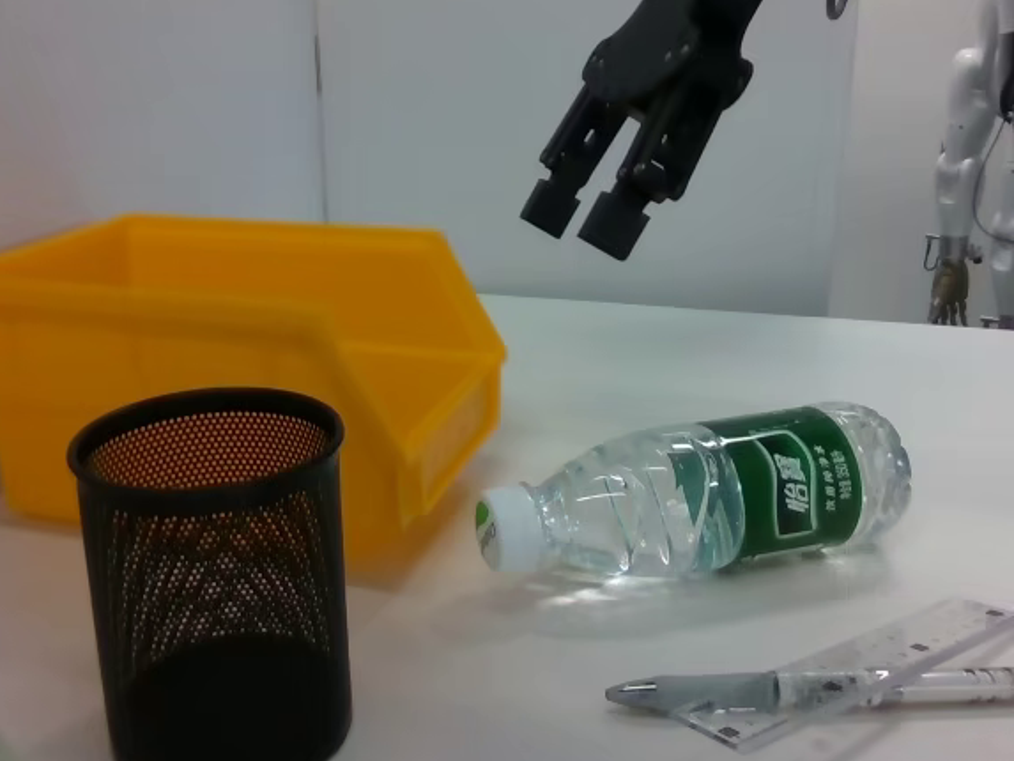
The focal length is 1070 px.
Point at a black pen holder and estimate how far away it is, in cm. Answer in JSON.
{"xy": [220, 577], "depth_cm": 31.3}
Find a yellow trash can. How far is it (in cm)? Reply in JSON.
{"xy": [238, 328], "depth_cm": 42.7}
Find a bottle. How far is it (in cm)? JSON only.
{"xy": [714, 494], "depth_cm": 42.5}
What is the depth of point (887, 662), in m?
0.37
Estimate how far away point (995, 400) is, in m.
0.63
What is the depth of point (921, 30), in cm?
211.7
